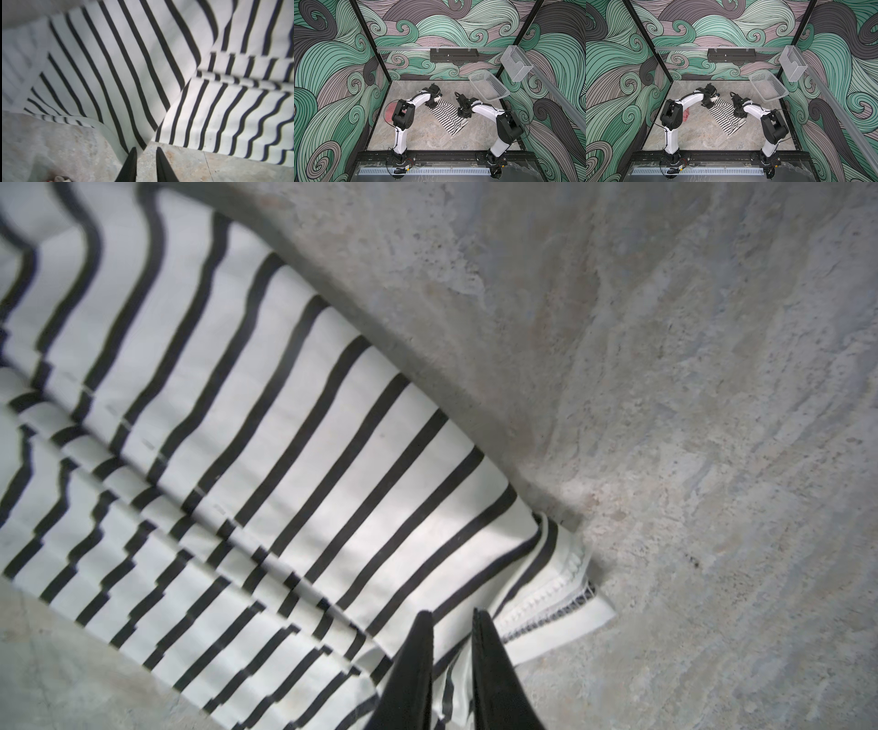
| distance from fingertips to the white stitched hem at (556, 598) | 5.5 cm |
